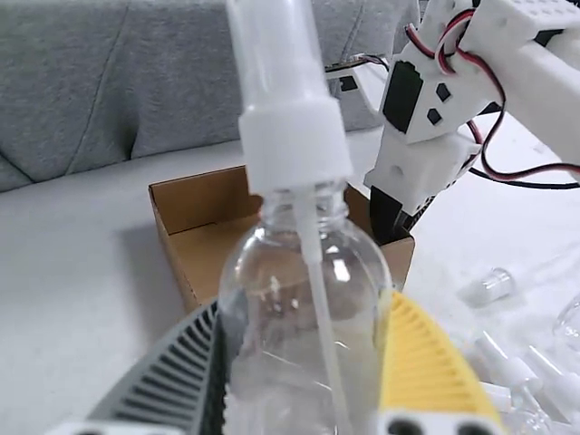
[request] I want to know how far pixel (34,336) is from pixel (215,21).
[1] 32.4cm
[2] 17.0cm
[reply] 1
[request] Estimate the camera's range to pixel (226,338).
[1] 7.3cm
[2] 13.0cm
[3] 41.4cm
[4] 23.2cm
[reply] 2
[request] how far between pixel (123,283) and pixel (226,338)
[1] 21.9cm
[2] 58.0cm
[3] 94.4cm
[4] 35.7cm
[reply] 1
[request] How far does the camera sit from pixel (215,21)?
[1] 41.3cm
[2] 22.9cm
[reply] 1
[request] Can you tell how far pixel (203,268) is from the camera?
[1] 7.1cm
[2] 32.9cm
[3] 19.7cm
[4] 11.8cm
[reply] 2
